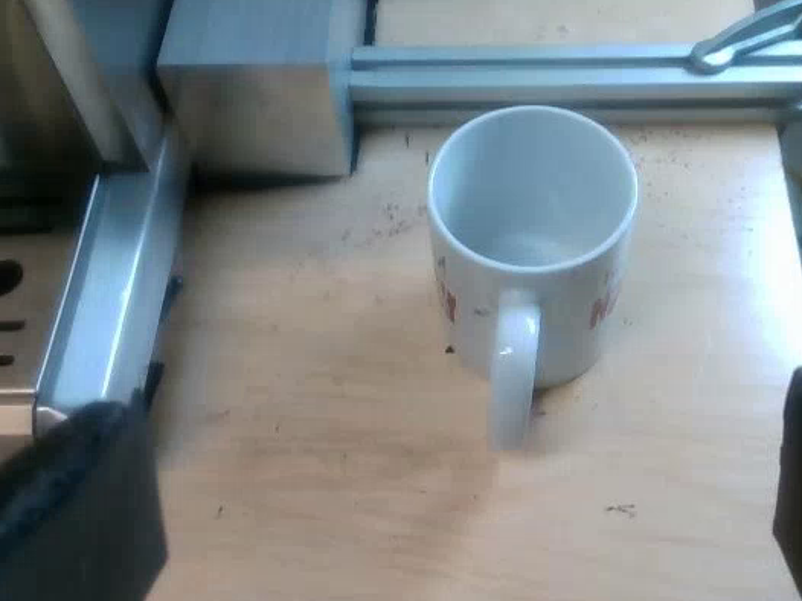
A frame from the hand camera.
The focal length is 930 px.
Q1. What is the real-world size of the white ceramic mug located at <535, 189> at its longest, in cm?
A1. 12.2 centimeters

Q2. What's the actual width across the white ceramic mug located at <535, 189>, in cm?
A2. 7.5 centimeters

Q3. What is the distance between the wooden bench located at <314, 466> and the white ceramic mug located at <535, 189>, measured point to point, in cm?
A3. 15.3 centimeters

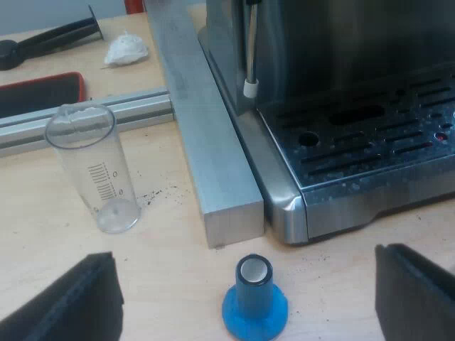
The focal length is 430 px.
Q4. What is the distance between the metal bar located at <202, 121> and the crumpled white tissue located at <126, 50>, measured point to point, in cm?
A4. 22.2 centimeters

